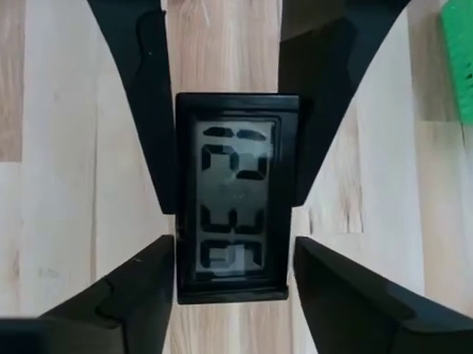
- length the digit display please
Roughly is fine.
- 6 cm
